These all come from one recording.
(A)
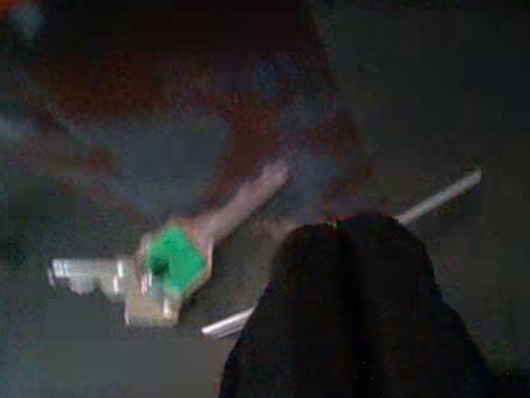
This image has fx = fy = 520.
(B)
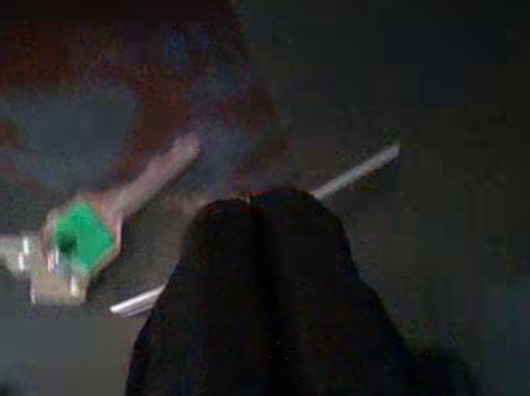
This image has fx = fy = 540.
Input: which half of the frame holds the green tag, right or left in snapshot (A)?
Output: left
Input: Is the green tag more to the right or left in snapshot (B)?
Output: left
